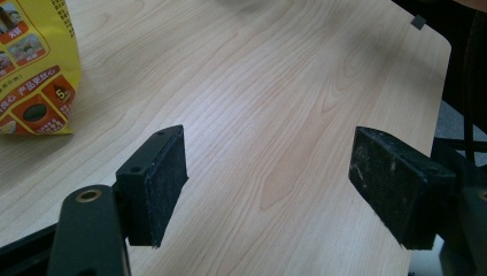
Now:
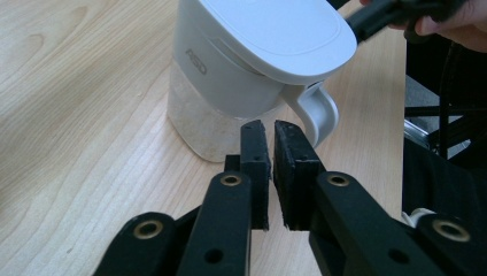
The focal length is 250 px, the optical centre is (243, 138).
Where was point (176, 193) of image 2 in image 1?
[229, 130]
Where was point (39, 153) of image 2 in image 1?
[134, 80]
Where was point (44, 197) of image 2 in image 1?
[135, 109]
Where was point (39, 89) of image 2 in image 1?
[138, 37]
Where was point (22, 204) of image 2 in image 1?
[121, 110]
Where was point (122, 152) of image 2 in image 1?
[192, 91]
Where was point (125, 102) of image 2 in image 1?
[198, 58]
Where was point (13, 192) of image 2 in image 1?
[115, 101]
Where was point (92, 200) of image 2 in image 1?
[167, 119]
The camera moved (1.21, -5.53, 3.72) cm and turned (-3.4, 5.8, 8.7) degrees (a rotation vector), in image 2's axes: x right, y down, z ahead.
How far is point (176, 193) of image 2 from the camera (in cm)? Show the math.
In image 1: (229, 130)
Lens distortion: small
With the camera's turn undone = (229, 130) rotated by (3.4, -5.8, -8.7) degrees = (201, 119)
Disparity in y = 119 - 193 = -74 px
Pixels from centre = 119 - 138 = -19 px
Depth = (focal length * move down - pixels from centre * move ahead) / disparity = (250 * (-5.53) - (-19) * 3.72) / (-74) = (-1382.5 - (-70.68)) / (-74) = -1311.82 / (-74) = 17.7 cm
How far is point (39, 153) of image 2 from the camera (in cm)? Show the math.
In image 1: (134, 80)
Lens distortion: small
With the camera's turn undone = (134, 80) rotated by (3.4, -5.8, -8.7) degrees = (91, 81)
Disparity in y = 81 - 153 = -72 px
Pixels from centre = 81 - 138 = -57 px
Depth = (focal length * move down - pixels from centre * move ahead) / disparity = (250 * (-5.53) - (-57) * 3.72) / (-72) = (-1382.5 - (-212.04)) / (-72) = -1170.46 / (-72) = 16.3 cm
